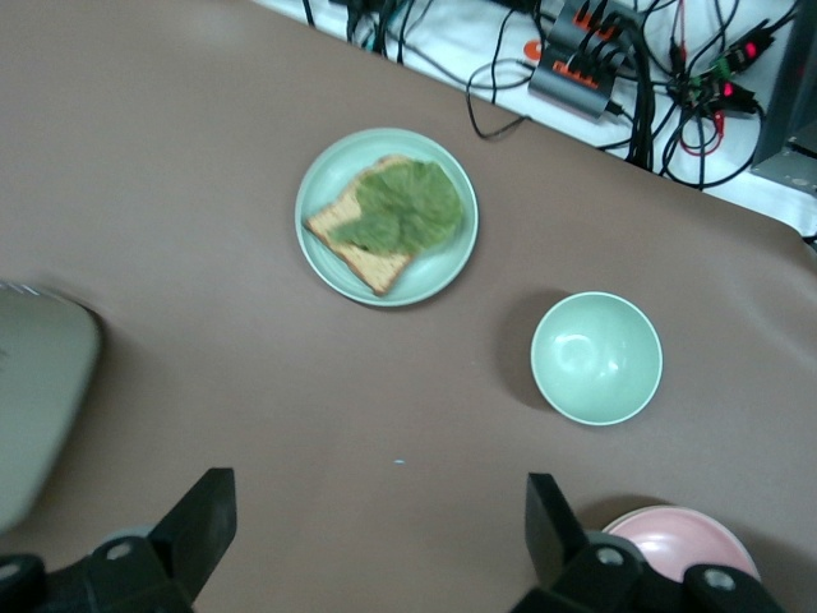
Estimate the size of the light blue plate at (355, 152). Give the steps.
True span ≈ 20.6 cm
Edge pixels: (346, 137), (427, 298)
Apparent span = √((427 - 346)² + (298 - 137)²) = 180 px
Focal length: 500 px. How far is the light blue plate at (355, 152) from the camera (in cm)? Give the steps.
Depth = focal length · true span / apparent span = 500 · 20.6 / 180 = 57.2 cm
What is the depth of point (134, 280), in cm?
55.2
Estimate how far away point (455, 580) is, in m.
0.521
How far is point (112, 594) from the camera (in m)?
0.088
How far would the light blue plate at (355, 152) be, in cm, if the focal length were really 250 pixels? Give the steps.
Depth = focal length · true span / apparent span = 250 · 20.6 / 180 = 28.6 cm
